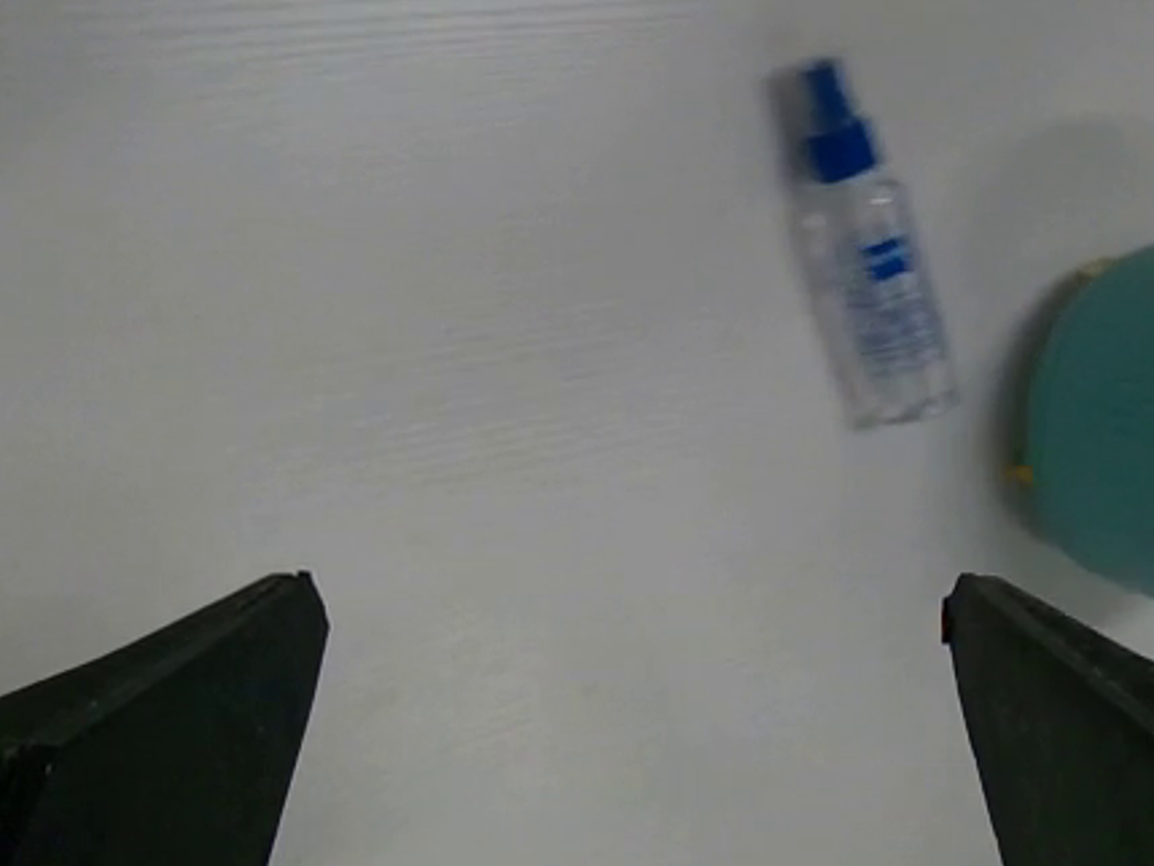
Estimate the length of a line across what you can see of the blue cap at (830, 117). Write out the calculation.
True span ≈ 3.9 cm
Endpoints: (812, 63), (849, 175)
Apparent span = √((849 - 812)² + (175 - 63)²) = 118 px
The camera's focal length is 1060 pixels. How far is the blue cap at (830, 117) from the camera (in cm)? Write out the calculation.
Distance = focal length × true span / apparent span = 1060 × 3.9 / 118 = 35.0 cm
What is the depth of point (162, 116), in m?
0.272
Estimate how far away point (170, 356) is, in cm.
28.3
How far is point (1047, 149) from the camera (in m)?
0.415
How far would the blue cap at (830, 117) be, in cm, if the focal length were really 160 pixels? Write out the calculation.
Distance = focal length × true span / apparent span = 160 × 3.9 / 118 = 5.3 cm
